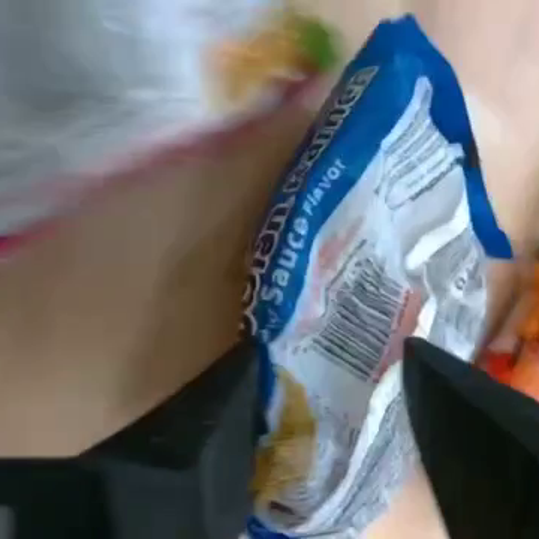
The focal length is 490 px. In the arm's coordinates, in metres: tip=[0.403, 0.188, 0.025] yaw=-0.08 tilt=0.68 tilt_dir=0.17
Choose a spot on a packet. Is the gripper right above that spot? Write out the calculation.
Packet: pixel (379, 234)
Going straight down, the gripper lands at: (339, 354)
Error right in the image ≈ 0.010 m
Error up in the image ≈ 0.026 m
Image right, in the arm's axes = (cos(yaw), sin(yaw)) = (cos(-0.08), sin(-0.08)) = (0.997, -0.080)
Image up, in the arm's axes = (-sin(yaw), cos(yaw)) = (0.080, 0.997)
Move = error right × image right + error up × image up = 0.010 × (0.997, -0.080) + 0.026 × (0.080, 0.997) = (0.012, 0.025) m
Goal = tip + move = (0.403, 0.188) + (0.012, 0.025) = (0.415, 0.213) m
Distance to move = √(0.012² + 0.025²) = 0.028 m
Lined up (within 0.02 m)? 0.028 ≥ 0.02, so no
